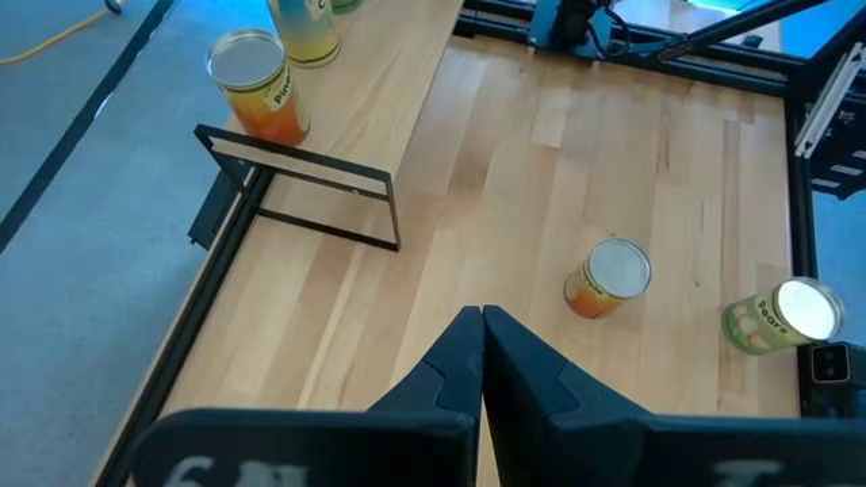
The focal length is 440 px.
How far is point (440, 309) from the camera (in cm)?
54.7
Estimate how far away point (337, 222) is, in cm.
59.1
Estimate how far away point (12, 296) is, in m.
1.390
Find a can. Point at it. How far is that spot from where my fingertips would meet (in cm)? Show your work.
Where the fingertips would meet: at (477, 324), depth ≈ 11.0 cm
Can: at (612, 276), depth ≈ 46.5 cm
Ahead = object depth − fingertip depth = 46.5 − 11.0 = 35.5 cm
Right of the fingertips ≈ 17.7 cm
Down from the fingertips ≈ 1.1 cm
Total distance = √(ahead² + right² + down²) = √(35.5² + 17.7² + 1.1²) = 39.7 cm
